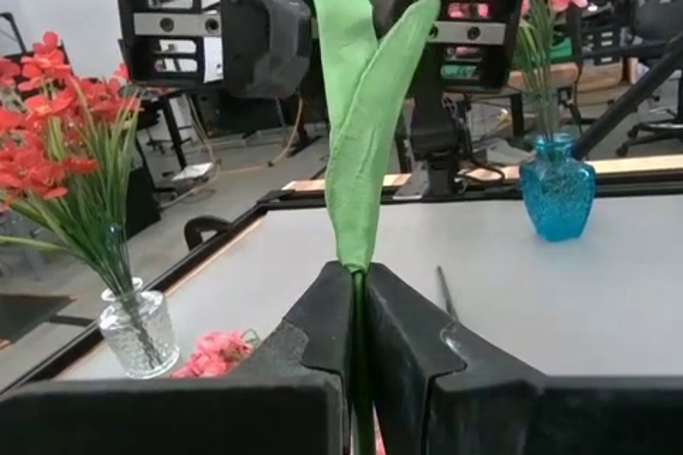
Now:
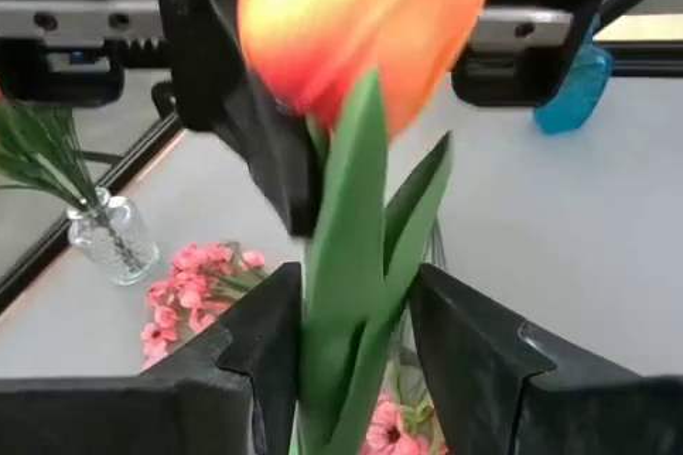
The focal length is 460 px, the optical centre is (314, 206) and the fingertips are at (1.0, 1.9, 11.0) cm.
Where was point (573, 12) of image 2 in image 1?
[505, 22]
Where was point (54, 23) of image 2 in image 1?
[172, 25]
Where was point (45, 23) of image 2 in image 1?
[166, 25]
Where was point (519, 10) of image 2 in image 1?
[468, 23]
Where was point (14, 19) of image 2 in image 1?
[148, 22]
